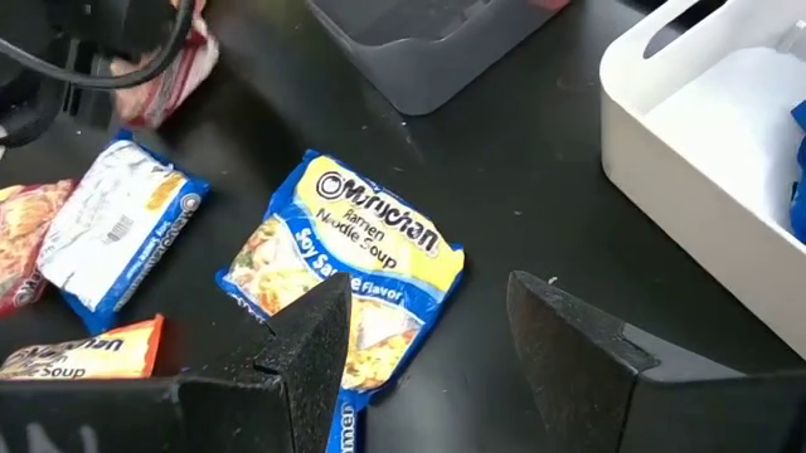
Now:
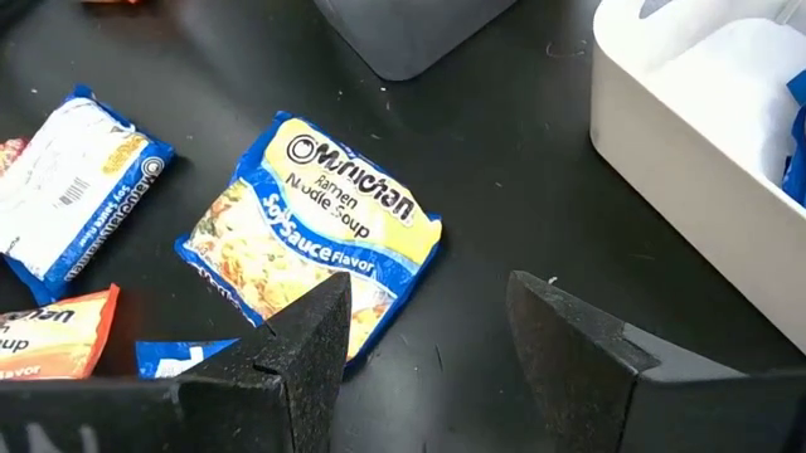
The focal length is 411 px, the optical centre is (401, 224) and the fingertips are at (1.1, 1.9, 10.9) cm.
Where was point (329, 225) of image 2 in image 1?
[358, 257]
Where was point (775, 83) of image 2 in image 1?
[779, 110]
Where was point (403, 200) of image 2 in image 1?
[427, 232]
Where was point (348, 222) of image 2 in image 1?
[376, 253]
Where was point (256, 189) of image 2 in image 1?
[289, 224]
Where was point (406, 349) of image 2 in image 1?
[434, 373]
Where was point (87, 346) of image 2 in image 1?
[136, 373]
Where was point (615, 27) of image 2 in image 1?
[620, 68]
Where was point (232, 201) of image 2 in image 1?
[267, 236]
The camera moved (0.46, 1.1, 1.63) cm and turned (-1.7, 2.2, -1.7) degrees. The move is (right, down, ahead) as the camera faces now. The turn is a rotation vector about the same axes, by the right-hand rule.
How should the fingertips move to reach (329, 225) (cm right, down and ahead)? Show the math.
In image 1: (358, 257)
Lens distortion: small
Corrected for the turn = (358, 257) rotated by (1.7, -2.2, 1.7) degrees = (341, 243)
Parallax in y = 243 − 225 = 18 px
Pixels from centre = 243 − 224 = 19 px
Depth = (focal length × move down − pixels from centre × move ahead) / parallax = (411 × 1.1 − 19 × 1.63) / 18 = (452.1 − 30.97) / 18 = 421.13 / 18 = 23.4 cm
Right of the camera = (x − centre x) × depth / focal length = (329 − 401) × 23.4 / 411 = -4.1 cm
Down from the camera = (y − centre y) × depth / focal length = (225 − 224) × 23.4 / 411 = 0.1 cm
Offset = (right, down, depth) − fingertips = (-4.1, 0.1, 23.4) − (1.1, 1.9, 10.9) = (-5.2, -1.8, 12.5) cm
Between the fingers? no
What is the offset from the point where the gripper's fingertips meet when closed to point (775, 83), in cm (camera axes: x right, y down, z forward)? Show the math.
In image 1: (779, 110)
Lens distortion: small
Corrected for the turn = (779, 110) rotated by (1.7, -2.2, 1.7) degrees = (757, 112)
Parallax in y = 112 − 83 = 29 px
Pixels from centre = 112 − 224 = -112 px
Depth = (focal length × move down − pixels from centre × move ahead) / parallax = (411 × 1.1 − (-112) × 1.63) / 29 = (452.1 − (-182.56)) / 29 = 634.66 / 29 = 21.9 cm
Right of the camera ≈ 20.2 cm
Down from the camera ≈ -7.6 cm
Offset = (right, down, depth) − fingertips = (20.2, -7.6, 21.9) − (1.1, 1.9, 10.9) = (19.1, -9.5, 11.0) cm
Between the fingers? no
